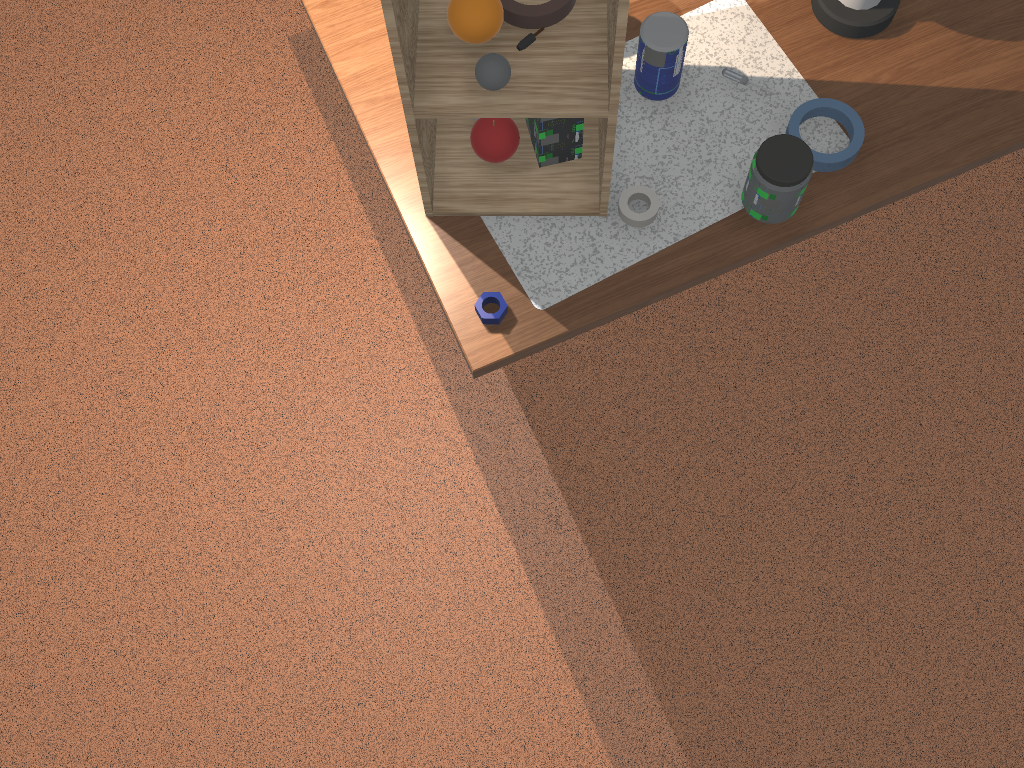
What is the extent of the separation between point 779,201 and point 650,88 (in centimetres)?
26.1

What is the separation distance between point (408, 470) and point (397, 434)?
84 millimetres

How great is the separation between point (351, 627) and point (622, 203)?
3.732ft

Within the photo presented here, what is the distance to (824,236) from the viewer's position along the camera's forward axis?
8.343 ft

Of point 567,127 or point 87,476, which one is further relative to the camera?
point 87,476

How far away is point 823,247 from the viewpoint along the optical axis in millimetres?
2534

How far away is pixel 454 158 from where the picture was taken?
5.226 feet

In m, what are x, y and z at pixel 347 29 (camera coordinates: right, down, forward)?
(-0.246, -0.530, 1.687)

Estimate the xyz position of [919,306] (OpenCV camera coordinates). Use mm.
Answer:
(894, -170, 2478)

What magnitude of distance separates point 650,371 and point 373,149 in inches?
39.96

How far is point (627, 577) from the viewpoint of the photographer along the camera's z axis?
90.28 inches

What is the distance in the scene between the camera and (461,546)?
232.5 centimetres

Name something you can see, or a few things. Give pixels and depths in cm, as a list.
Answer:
- can (660, 55): 152.5 cm

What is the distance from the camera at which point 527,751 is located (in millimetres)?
2184

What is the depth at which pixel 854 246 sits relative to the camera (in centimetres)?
253.2

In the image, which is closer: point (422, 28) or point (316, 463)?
point (422, 28)

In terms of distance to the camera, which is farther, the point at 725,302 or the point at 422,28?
the point at 725,302

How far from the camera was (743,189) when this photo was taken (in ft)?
5.087
